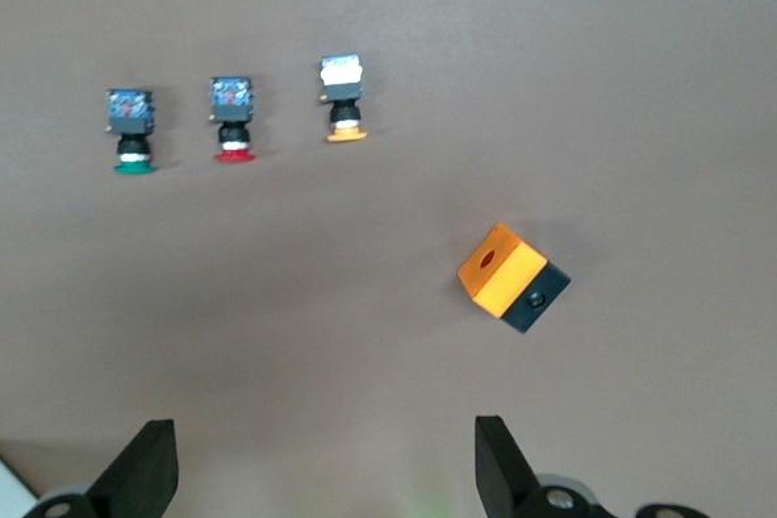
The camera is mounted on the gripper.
- What's the approach distance from the fingertips to the orange box seen at column 512, row 276 in mm? Leave out the unit.
= 312
- how far up or down should you move the gripper, in its own frame, to line up on the yellow button seen at column 343, row 94 in mm?
= up by 159
- From the fingertips, how far forward (along the gripper axis) is the yellow button seen at column 343, row 94 in mm? Leave out the unit.
= 327
- What's the sideways correction so the jaws line up with the orange box seen at column 512, row 276 in mm?
= right by 157
